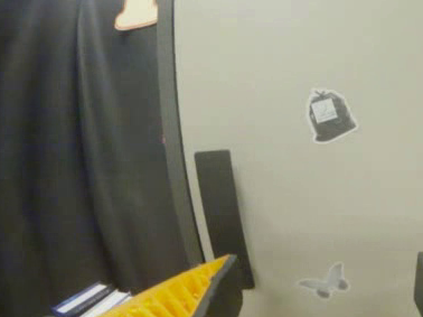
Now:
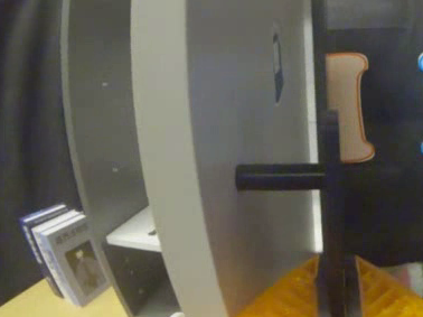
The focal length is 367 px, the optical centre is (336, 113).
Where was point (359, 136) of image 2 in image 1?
out of view
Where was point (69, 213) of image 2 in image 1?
[111, 296]
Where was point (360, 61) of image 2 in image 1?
out of view
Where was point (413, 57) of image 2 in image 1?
out of view
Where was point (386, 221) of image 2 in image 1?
out of view
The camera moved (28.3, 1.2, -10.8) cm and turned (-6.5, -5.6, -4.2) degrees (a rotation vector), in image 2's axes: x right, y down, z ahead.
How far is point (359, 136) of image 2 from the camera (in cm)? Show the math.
In image 1: out of view, so can't triangulate
Estimated depth: about 90.3 cm
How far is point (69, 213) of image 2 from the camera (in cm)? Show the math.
In image 1: (111, 296)
Lens distortion: too large to triangulate
Estimated depth: about 69.5 cm
